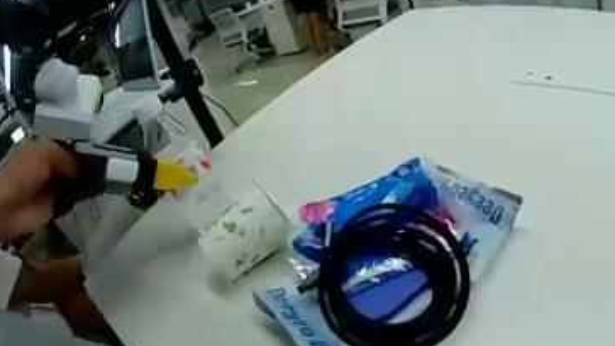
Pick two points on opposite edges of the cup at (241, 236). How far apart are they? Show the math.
Physical size ≈ 5.6 cm
Edges: (222, 215), (263, 260)
Size in pixels = √((263 - 222)² + (260 - 215)²) = 61 px
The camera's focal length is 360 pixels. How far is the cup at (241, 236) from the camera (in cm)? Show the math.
Distance = focal length × physical size / size in pixels = 360 × 5.6 / 61 = 33.0 cm
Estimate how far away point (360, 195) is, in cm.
33.8
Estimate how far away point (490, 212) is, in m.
0.281
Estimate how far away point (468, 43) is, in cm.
66.7
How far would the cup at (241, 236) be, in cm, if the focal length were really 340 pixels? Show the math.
Distance = focal length × physical size / size in pixels = 340 × 5.6 / 61 = 31.2 cm
